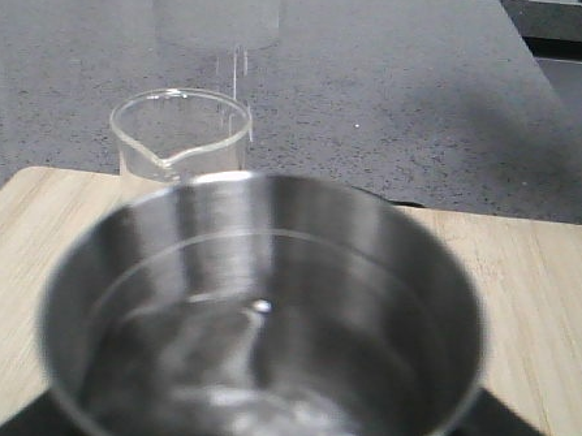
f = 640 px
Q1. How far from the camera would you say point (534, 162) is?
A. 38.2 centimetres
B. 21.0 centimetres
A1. A

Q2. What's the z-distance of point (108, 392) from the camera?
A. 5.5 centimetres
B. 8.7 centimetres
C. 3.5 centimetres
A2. B

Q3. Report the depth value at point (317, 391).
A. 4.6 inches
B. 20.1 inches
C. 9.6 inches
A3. A

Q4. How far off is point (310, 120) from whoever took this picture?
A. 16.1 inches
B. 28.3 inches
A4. A

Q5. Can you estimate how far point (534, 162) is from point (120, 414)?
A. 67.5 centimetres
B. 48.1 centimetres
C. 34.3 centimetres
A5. C

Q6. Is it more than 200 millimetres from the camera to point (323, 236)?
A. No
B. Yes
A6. A

